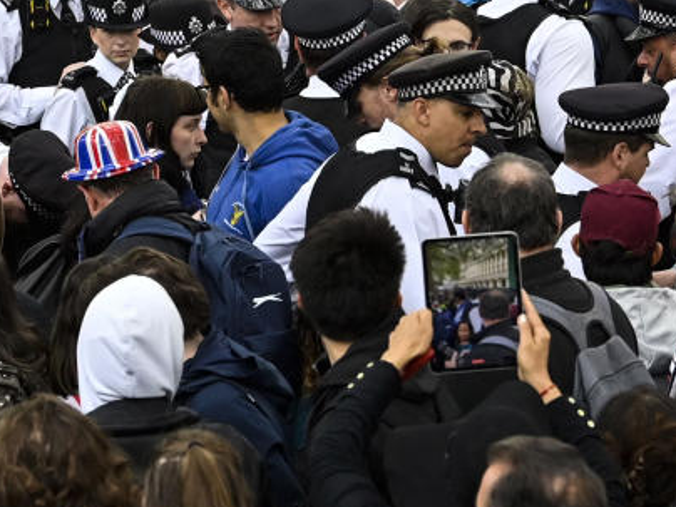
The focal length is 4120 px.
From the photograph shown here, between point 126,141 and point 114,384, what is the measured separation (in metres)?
2.99

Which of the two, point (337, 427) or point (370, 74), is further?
point (370, 74)

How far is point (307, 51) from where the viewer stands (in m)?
14.5

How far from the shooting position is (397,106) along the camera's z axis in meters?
12.2

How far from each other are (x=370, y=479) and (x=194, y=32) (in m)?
7.03

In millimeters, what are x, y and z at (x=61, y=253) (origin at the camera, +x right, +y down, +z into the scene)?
(-869, 0, 12923)

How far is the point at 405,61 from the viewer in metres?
13.4

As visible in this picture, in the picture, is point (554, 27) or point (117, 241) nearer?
point (117, 241)

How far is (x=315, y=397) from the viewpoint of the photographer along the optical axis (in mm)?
9777

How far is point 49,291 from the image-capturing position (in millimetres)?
12666

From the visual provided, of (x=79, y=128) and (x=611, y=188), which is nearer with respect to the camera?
(x=611, y=188)

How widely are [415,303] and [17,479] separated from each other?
3431 millimetres

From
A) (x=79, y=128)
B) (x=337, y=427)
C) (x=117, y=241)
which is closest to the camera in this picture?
(x=337, y=427)

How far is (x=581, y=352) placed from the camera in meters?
10.1

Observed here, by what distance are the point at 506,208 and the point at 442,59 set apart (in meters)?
1.56

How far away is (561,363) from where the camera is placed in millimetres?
9936

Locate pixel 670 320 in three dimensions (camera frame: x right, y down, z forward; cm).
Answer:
(94, 19, 1169)

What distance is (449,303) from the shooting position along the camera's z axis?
920 cm

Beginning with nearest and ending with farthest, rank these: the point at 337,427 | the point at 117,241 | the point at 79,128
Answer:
the point at 337,427 → the point at 117,241 → the point at 79,128

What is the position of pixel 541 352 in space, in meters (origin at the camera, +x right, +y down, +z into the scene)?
(0.45, 0.22, 9.23)

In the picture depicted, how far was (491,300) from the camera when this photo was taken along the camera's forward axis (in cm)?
920

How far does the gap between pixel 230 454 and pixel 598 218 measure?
11.9ft

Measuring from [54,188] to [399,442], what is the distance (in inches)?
206
